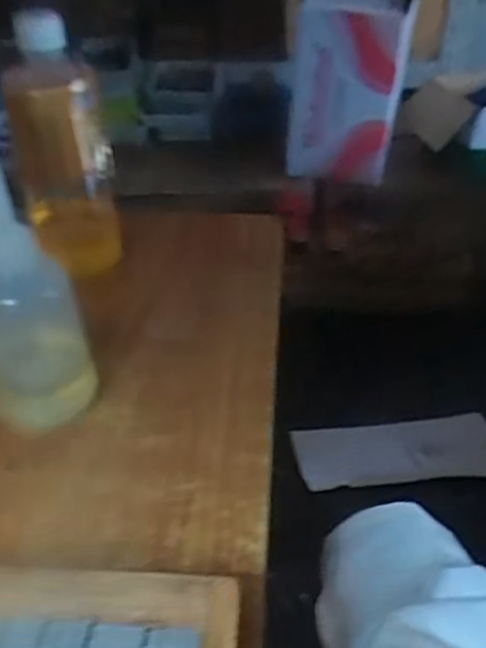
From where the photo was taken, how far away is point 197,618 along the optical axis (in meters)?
0.30

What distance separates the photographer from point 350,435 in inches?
55.90

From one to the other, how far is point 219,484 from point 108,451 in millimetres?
70

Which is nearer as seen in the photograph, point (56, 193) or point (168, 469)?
point (168, 469)

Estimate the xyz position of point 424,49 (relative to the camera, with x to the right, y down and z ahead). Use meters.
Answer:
(0.542, -0.816, 2.179)

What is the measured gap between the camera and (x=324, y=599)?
530 millimetres

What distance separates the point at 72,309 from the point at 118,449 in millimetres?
87

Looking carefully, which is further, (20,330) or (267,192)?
(267,192)

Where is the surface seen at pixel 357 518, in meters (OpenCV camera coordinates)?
(0.092, 0.156, 0.560)

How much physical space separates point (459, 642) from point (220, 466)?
0.601ft

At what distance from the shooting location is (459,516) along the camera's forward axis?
1507 millimetres

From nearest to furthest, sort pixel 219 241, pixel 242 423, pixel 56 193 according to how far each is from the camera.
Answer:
pixel 242 423, pixel 56 193, pixel 219 241

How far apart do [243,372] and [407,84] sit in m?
1.81

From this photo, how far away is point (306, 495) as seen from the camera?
1302 mm

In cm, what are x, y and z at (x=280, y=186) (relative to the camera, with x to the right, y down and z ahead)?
(9.8, -36.4, 190.9)

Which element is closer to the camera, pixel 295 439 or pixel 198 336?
pixel 198 336

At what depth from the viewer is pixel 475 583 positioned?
45.0 cm

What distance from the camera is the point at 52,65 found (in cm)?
52.2

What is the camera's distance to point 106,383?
1.485ft

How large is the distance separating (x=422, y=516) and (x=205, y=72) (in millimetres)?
1927

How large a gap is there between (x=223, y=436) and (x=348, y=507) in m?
0.96

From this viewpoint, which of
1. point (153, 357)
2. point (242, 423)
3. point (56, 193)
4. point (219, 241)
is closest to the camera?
point (242, 423)

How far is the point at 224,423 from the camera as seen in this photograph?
42.7 cm
